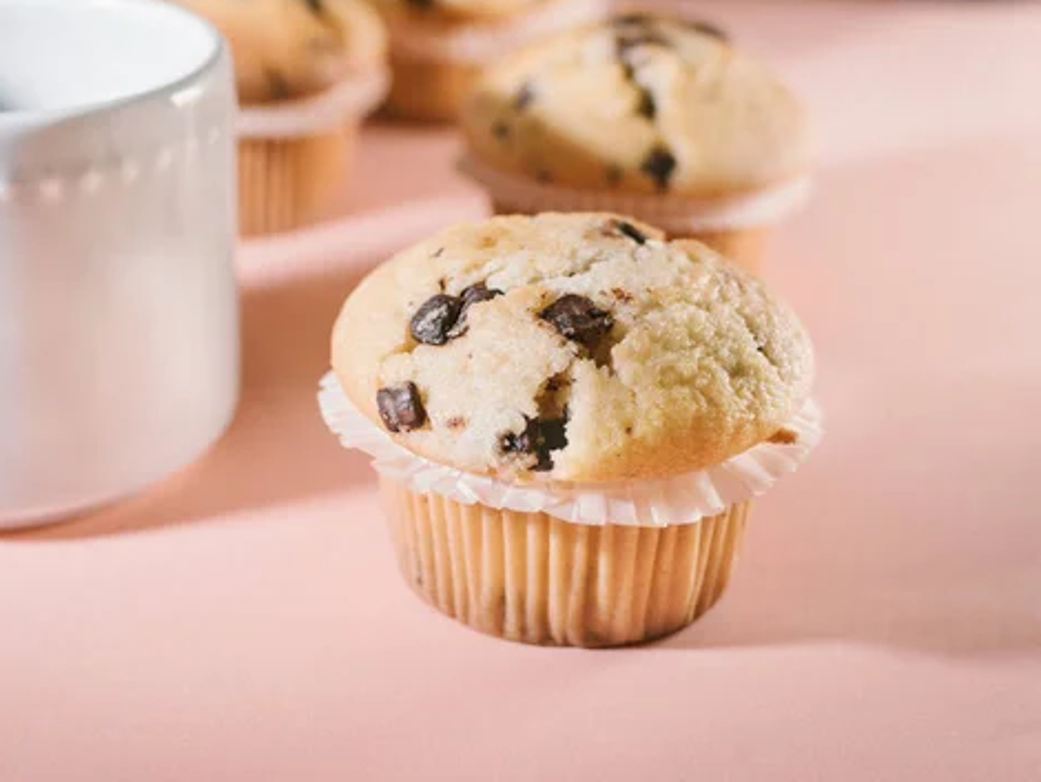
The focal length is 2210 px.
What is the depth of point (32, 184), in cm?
33.1
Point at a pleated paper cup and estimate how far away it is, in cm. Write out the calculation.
Pixel: (568, 539)
Endpoints: (390, 530), (740, 543)
Size in pixels = √((740 − 390)² + (543 − 530)²) = 350 px
Real size ≈ 5.2 cm
Depth = focal length × real size ÷ size in pixels = 2210 × 5.2 ÷ 350 = 32.8 cm
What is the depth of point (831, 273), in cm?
46.5
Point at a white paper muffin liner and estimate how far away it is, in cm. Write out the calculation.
Pixel: (583, 497)
Endpoints: (335, 435), (791, 470)
Size in pixels = √((791 − 335)² + (470 − 435)²) = 457 px
Real size ≈ 6.6 cm
Depth = focal length × real size ÷ size in pixels = 2210 × 6.6 ÷ 457 = 31.9 cm
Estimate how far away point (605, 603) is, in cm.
33.0
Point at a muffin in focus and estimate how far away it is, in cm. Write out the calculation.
Pixel: (568, 422)
Endpoints: (333, 364), (794, 466)
Size in pixels = √((794 − 333)² + (466 − 364)²) = 472 px
Real size ≈ 7.0 cm
Depth = focal length × real size ÷ size in pixels = 2210 × 7.0 ÷ 472 = 32.8 cm
